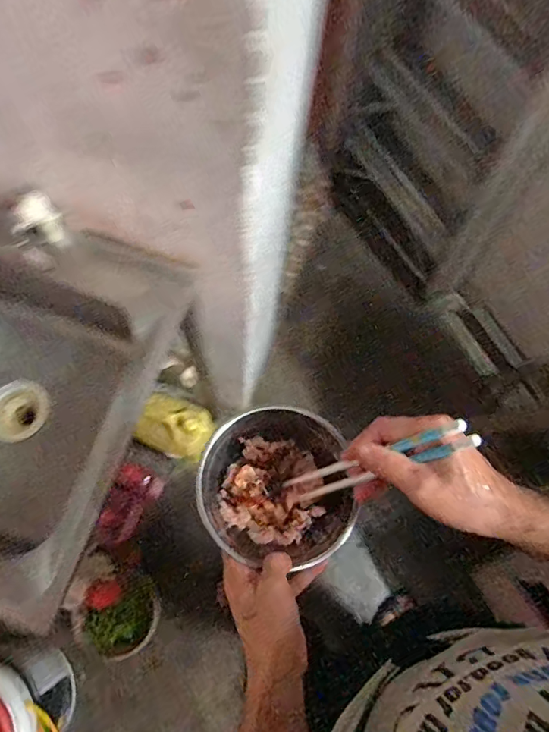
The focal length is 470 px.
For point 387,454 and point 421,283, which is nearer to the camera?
point 387,454

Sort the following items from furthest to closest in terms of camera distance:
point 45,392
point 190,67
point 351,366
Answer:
1. point 351,366
2. point 45,392
3. point 190,67

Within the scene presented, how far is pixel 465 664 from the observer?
35.8cm

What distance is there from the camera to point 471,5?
3.813ft

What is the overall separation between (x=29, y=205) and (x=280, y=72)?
0.388m

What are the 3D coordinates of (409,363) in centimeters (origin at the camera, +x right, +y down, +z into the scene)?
(54.9, 0.1, 193.8)

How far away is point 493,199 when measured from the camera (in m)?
1.426

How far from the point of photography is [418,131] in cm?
149.5

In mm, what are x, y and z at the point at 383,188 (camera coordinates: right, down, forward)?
(377, -609, 1704)

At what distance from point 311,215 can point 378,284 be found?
0.378 meters

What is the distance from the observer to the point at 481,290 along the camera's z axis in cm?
165.8

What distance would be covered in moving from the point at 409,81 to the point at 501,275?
64.1cm

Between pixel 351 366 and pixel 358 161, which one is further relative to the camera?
pixel 351 366

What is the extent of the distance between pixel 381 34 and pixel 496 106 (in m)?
0.393

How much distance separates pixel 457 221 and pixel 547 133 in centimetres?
41.1

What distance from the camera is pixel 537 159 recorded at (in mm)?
1236

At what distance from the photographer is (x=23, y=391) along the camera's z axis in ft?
2.841

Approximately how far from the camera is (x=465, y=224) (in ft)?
5.127

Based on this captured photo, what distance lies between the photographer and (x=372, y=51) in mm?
1440

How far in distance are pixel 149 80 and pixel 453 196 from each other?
129.5 centimetres

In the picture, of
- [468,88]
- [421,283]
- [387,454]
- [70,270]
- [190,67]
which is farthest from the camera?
[421,283]

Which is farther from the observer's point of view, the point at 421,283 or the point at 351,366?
the point at 351,366

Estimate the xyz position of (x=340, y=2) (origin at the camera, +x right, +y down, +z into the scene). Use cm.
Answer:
(18.1, -100.6, 140.0)
